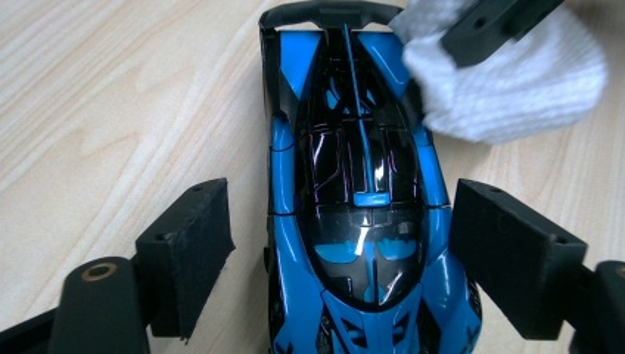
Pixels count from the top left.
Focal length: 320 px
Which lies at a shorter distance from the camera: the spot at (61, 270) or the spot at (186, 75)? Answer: the spot at (61, 270)
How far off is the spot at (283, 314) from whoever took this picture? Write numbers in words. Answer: nine centimetres
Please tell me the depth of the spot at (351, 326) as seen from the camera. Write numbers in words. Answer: ten centimetres
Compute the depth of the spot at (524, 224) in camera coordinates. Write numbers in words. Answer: seven centimetres
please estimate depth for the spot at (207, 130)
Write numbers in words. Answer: fourteen centimetres
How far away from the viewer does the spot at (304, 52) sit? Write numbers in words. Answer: twelve centimetres
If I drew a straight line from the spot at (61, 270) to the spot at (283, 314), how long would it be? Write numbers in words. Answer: nine centimetres
